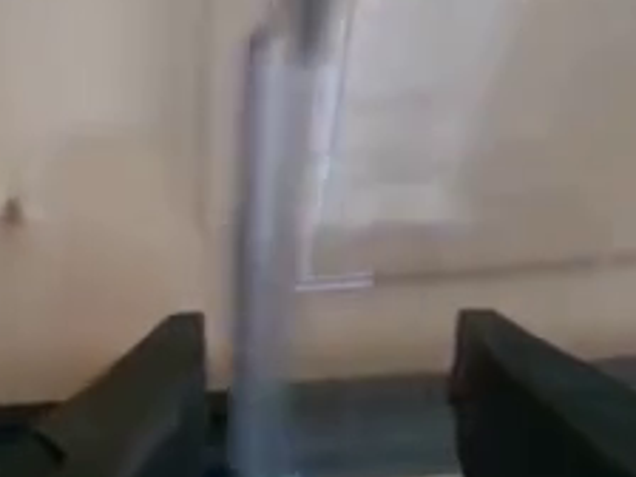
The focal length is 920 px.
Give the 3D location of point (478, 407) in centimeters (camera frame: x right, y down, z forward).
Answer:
(1.8, 1.9, 10.7)

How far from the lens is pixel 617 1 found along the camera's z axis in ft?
0.756

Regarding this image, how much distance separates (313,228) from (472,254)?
1.89 inches

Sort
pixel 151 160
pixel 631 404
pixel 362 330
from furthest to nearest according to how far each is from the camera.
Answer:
pixel 362 330 → pixel 151 160 → pixel 631 404

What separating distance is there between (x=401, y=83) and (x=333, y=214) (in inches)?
1.50

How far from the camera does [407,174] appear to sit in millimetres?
241

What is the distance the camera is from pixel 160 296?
240 millimetres

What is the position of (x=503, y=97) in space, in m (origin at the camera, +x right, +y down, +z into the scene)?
(0.046, -0.035, 0.237)

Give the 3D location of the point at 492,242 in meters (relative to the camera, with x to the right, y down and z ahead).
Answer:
(0.047, 0.001, 0.260)

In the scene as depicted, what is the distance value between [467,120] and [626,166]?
0.169 ft

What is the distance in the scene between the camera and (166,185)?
0.733 feet

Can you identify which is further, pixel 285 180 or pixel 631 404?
pixel 285 180

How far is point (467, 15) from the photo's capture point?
0.222 meters

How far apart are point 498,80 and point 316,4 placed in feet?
0.171

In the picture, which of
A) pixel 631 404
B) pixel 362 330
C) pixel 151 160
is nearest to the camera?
pixel 631 404

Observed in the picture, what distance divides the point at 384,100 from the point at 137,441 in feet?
0.538

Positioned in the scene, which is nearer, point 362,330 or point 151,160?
point 151,160

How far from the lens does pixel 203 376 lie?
0.094m

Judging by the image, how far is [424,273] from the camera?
0.260 meters

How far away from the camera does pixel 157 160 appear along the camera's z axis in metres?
0.220

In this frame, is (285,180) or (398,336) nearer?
(285,180)

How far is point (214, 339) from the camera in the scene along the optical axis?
25.2 centimetres
